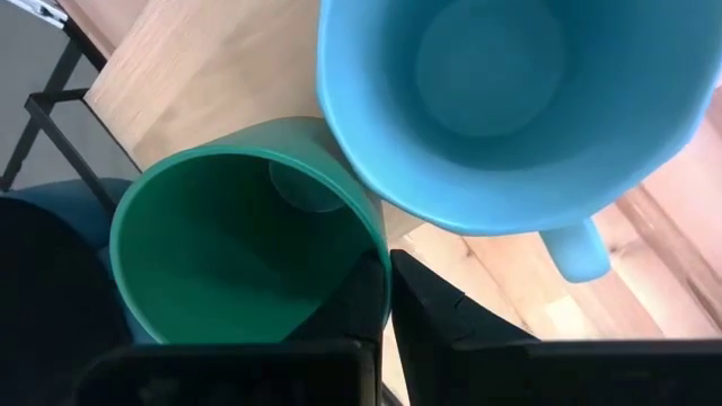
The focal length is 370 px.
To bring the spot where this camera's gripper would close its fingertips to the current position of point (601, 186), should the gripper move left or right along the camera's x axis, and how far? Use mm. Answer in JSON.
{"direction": "right", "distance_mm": 47}

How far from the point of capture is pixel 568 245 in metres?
0.103

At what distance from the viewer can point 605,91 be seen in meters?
0.114

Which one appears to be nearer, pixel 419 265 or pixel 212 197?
pixel 419 265

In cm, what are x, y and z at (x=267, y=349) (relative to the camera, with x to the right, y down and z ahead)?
(-0.9, 1.4, 3.5)

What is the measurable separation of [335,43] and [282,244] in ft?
0.326

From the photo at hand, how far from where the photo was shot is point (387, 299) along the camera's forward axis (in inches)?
3.59

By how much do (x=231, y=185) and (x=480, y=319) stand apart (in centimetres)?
11.9

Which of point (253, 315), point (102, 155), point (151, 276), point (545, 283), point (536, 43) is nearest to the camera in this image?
point (151, 276)

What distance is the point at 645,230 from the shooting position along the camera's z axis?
303mm

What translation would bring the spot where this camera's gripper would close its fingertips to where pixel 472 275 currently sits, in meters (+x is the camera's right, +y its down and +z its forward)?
(0.100, 0.055, 0.251)

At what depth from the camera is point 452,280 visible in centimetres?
36.8

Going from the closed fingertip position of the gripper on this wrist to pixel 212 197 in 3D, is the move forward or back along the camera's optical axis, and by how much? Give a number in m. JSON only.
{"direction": "forward", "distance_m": 0.034}

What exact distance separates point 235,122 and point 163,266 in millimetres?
127

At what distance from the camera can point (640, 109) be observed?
0.093 meters

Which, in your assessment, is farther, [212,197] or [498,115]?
[498,115]

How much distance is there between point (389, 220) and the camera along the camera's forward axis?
210 mm

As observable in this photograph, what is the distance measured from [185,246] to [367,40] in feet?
0.302

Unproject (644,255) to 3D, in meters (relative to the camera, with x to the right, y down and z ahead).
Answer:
(0.242, 0.047, 0.309)

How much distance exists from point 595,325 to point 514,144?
284 millimetres

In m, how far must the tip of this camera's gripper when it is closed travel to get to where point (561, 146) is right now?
0.065

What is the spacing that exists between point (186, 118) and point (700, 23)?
0.775 ft

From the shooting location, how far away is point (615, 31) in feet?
0.376

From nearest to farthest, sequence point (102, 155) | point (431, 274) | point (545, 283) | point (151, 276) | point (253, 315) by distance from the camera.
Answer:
point (431, 274) < point (151, 276) < point (253, 315) < point (102, 155) < point (545, 283)

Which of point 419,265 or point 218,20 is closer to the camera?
point 419,265

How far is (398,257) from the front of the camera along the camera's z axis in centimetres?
10.0

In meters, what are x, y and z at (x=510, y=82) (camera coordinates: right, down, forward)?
(0.066, -0.052, 0.161)
